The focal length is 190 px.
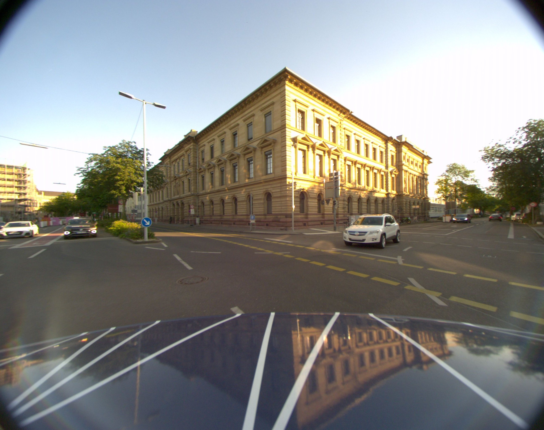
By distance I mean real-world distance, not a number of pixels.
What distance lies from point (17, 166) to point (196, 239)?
3479 inches

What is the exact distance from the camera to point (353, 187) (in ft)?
93.8

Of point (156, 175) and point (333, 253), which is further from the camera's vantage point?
point (156, 175)

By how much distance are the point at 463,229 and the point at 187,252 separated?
85.3 feet

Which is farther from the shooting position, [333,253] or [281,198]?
[281,198]

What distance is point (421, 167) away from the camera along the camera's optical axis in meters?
48.4

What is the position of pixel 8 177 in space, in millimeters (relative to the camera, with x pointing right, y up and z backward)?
(-82329, 12419, -59342)

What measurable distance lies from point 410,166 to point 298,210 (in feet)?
117

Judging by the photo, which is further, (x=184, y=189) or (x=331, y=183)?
(x=184, y=189)

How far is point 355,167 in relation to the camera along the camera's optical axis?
97.7 ft

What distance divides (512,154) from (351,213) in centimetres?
2301

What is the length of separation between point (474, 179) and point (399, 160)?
2451 centimetres

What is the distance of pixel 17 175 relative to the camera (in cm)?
6076

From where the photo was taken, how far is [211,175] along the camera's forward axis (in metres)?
32.7

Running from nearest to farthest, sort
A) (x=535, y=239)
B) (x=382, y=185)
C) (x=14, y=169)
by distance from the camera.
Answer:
(x=535, y=239) < (x=382, y=185) < (x=14, y=169)

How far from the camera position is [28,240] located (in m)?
15.2

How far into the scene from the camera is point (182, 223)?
40712 millimetres

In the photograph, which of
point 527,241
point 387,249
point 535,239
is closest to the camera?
point 387,249

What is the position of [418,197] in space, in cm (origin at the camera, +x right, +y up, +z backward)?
(3463, 470, -4561)

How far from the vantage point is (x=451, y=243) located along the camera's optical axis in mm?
11013

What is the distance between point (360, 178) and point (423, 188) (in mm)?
30220

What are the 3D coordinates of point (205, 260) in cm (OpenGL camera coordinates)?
(-262, -167, -738)

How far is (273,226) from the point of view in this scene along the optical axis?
21.3 meters
